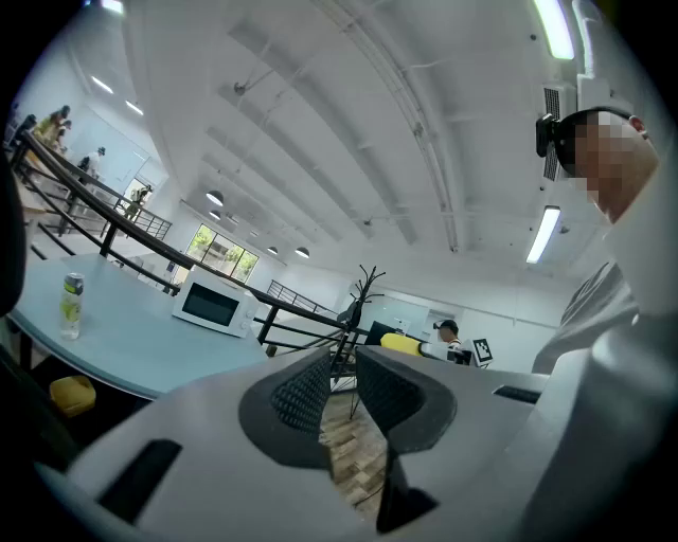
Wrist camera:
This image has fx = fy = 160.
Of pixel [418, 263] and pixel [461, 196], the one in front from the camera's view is pixel [461, 196].
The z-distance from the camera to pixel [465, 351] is 0.8 feet.
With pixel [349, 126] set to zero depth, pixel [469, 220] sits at 1.3 feet.
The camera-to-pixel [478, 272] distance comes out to 10.6 feet.
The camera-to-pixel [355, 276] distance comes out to 17.7 feet.
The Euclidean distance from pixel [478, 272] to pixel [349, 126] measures 13.8 feet.
